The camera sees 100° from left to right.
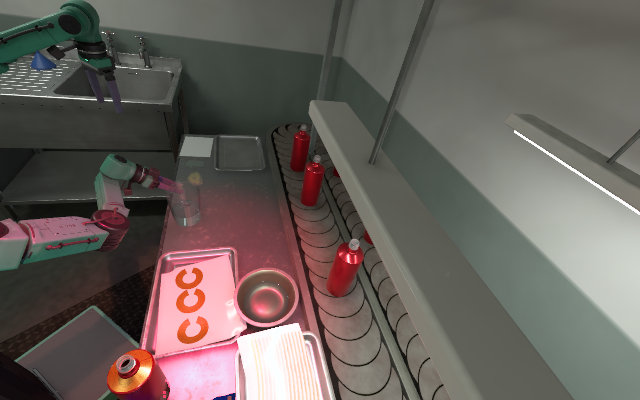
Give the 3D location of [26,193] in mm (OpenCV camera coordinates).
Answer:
(-1889, -42, 1750)

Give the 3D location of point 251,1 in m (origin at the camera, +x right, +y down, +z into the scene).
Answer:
(-0.453, -1.313, 1.799)

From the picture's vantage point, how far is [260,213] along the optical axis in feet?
3.97

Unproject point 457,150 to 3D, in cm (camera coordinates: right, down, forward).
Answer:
(56.4, -20.3, 111.6)

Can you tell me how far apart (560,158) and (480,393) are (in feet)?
1.80

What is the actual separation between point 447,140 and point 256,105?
163.5cm

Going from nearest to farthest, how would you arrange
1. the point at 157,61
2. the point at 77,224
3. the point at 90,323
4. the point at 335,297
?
the point at 77,224 → the point at 335,297 → the point at 90,323 → the point at 157,61

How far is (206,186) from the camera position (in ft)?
4.19

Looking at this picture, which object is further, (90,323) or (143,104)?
(143,104)

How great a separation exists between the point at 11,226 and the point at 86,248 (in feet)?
0.51

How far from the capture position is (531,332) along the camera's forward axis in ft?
2.83

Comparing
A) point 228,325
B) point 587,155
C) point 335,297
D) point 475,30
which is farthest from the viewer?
point 475,30

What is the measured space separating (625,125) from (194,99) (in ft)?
7.65

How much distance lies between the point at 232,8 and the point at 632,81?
201.2cm

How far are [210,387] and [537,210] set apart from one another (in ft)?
3.49

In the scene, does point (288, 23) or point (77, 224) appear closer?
point (77, 224)

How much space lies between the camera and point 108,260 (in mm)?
1721

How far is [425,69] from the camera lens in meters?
1.28

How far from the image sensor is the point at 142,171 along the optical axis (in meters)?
0.97

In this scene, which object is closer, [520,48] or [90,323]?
[520,48]

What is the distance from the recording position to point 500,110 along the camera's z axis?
932 millimetres

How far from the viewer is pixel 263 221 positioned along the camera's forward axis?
3.860ft

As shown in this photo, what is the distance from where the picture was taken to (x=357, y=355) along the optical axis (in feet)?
2.56
